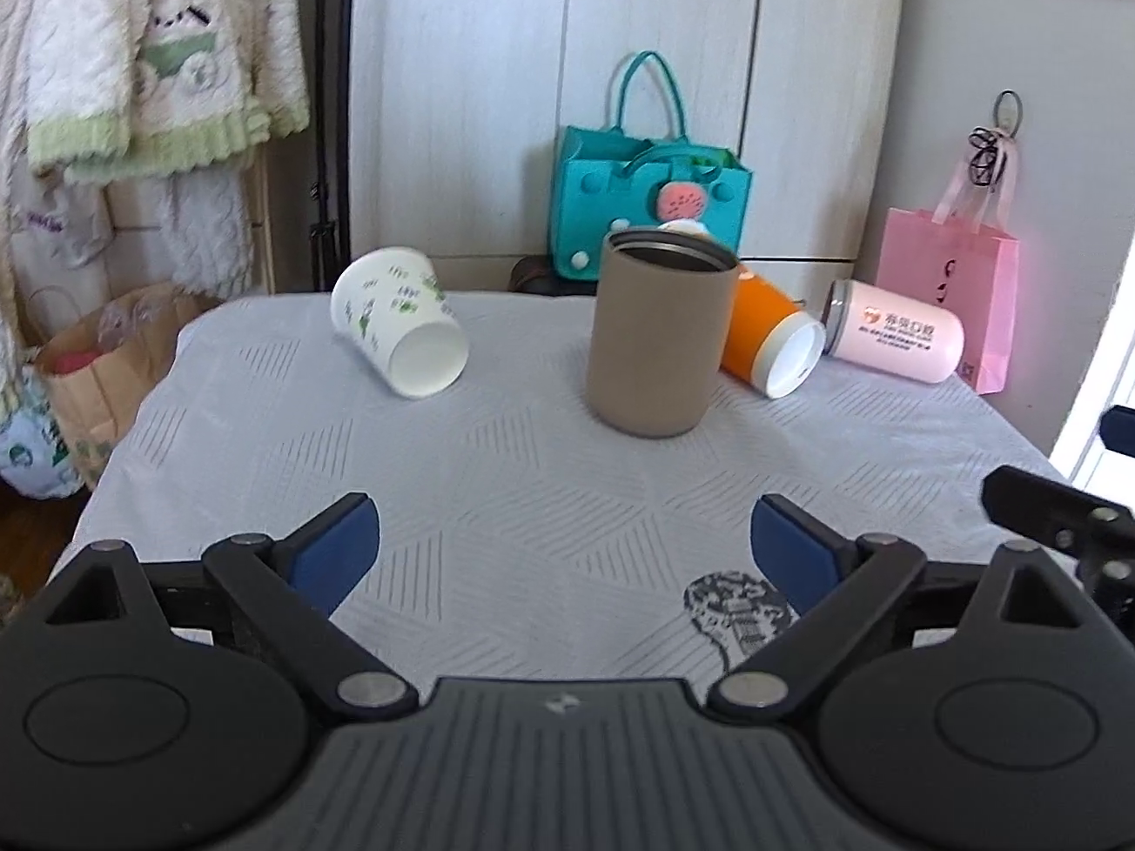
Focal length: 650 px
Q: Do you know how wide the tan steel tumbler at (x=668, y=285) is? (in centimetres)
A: about 7.0 cm
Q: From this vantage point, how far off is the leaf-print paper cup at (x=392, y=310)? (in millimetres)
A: about 356 mm
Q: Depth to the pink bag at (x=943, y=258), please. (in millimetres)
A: about 944 mm
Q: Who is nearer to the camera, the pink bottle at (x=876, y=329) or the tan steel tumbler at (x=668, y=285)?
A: the tan steel tumbler
